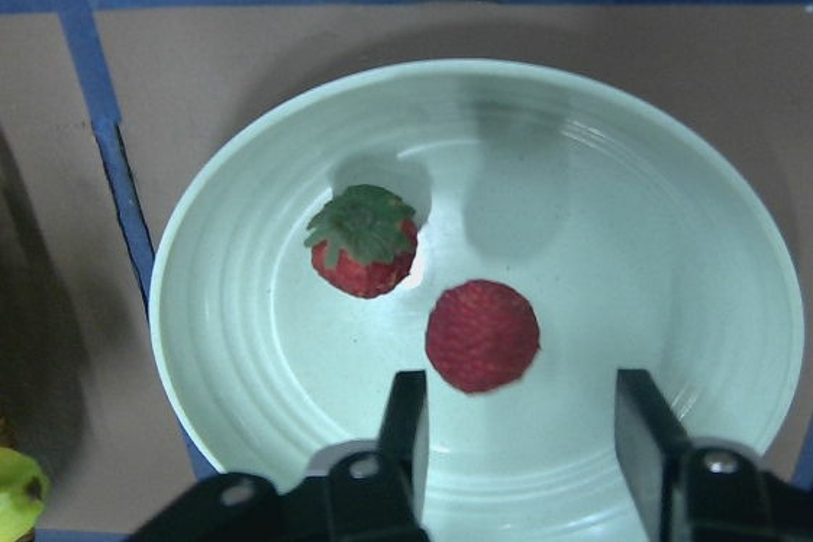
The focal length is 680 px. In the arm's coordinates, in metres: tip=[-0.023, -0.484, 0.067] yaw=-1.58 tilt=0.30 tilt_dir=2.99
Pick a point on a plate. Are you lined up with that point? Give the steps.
Plate: pixel (555, 187)
Going straight down, the gripper lands at: (524, 310)
Gap right in the picture ≈ 0.009 m
Gap up in the picture ≈ 0.029 m
Picture right, in the arm's axes = (cos(yaw), sin(yaw)) = (cos(-1.58), sin(-1.58)) = (-0.009, -1.000)
Picture up, in the arm's axes = (-sin(yaw), cos(yaw)) = (1.000, -0.009)
Move = gap right × picture right + gap up × picture up = 0.009 × (-0.009, -1.000) + 0.029 × (1.000, -0.009) = (0.029, -0.009) m
Target = tip + move = (-0.023, -0.484) + (0.029, -0.009) = (0.006, -0.493) m
Length of the move = √(0.029² + (-0.009)²) = 0.030 m
Lined up (within 0.02 m)? 0.030 ≥ 0.02, so no
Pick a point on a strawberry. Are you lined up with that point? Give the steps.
Strawberry: pixel (481, 335)
Going straight down, the gripper lands at: (524, 310)
Gap right in the picture ≈ -0.011 m
Gap up in the picture ≈ -0.003 m
Picture right, in the arm's axes = (cos(yaw), sin(yaw)) = (cos(-1.58), sin(-1.58)) = (-0.009, -1.000)
Picture up, in the arm's axes = (-sin(yaw), cos(yaw)) = (1.000, -0.009)
Move = gap right × picture right + gap up × picture up = -0.011 × (-0.009, -1.000) + (-0.003) × (1.000, -0.009) = (-0.003, 0.011) m
Target = tip + move = (-0.023, -0.484) + (-0.003, 0.011) = (-0.026, -0.473) m
Length of the move = √((-0.003)² + 0.011²) = 0.011 m
Lined up (within 0.02 m)? 0.011 < 0.02, so yes
